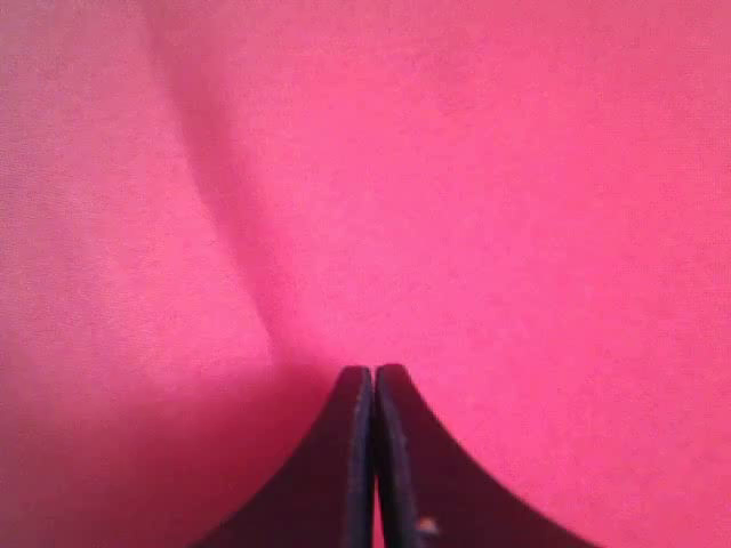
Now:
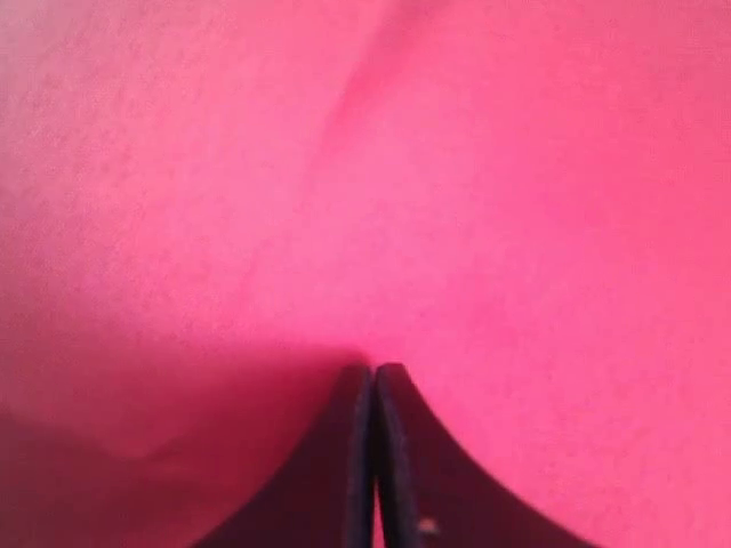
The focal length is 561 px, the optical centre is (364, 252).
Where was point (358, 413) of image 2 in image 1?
on the gripper
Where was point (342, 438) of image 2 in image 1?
on the gripper
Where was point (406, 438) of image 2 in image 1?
on the gripper
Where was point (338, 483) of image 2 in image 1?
on the gripper
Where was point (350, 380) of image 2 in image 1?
on the gripper
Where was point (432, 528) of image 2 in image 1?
on the gripper
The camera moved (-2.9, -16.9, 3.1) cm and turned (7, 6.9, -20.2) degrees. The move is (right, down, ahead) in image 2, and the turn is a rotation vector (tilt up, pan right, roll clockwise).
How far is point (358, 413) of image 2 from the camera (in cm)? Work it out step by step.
In image 1: it moves with the camera, so can't triangulate
Depth by eye ~ 9.4 cm
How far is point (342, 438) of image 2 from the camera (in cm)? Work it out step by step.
In image 1: it moves with the camera, so can't triangulate
Depth by eye ~ 8.6 cm
